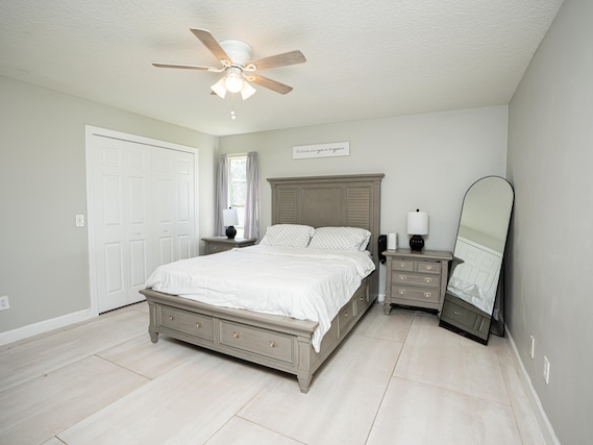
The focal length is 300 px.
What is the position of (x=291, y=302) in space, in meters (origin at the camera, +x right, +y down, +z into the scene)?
(-0.04, 0.59, 2.21)

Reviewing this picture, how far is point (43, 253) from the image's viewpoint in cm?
313

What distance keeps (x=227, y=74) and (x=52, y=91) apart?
7.43 feet

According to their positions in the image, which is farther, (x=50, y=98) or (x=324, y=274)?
(x=50, y=98)

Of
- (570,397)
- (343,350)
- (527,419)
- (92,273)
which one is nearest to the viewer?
(570,397)

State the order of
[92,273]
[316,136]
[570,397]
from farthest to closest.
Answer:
[316,136] > [92,273] > [570,397]

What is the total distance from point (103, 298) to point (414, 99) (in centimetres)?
437

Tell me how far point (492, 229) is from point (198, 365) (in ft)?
10.1

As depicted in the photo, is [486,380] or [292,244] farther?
[292,244]

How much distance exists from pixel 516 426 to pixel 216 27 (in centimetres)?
314

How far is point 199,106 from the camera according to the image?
3.68m

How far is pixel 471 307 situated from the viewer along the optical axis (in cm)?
312

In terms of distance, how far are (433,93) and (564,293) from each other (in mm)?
2347

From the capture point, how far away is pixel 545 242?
195cm

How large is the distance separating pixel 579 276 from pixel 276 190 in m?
3.85

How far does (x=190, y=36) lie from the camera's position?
2145mm

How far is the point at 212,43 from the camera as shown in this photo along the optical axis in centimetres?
180

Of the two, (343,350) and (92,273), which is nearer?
(343,350)

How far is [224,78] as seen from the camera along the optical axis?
2247 mm

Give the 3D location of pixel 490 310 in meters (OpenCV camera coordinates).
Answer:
(1.90, 0.86, 2.98)

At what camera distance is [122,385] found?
7.29ft

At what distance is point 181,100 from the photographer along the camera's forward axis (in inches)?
136

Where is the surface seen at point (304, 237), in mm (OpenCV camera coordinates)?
(113, 201, 4169)
